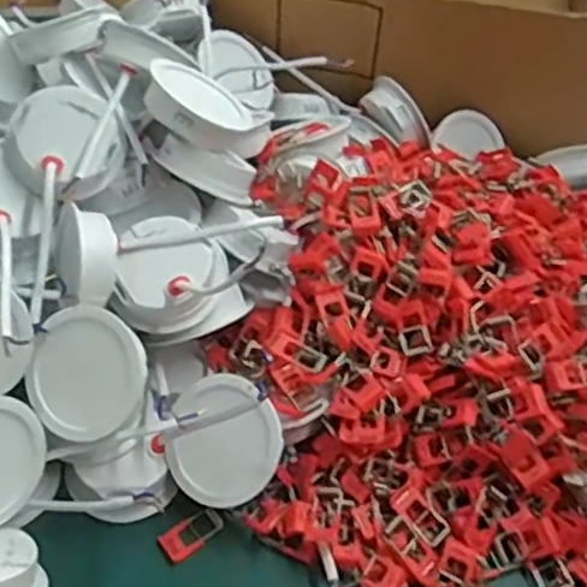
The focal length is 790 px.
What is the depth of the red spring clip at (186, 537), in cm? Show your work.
Endpoints: (163, 555), (219, 513)
Actual size ≈ 4.1 cm
Size in pixels = √((219 − 163)² + (555 − 513)²) = 70 px
Distance from the camera = focal length × actual size ÷ size in pixels = 790 × 4.1 ÷ 70 = 46.3 cm
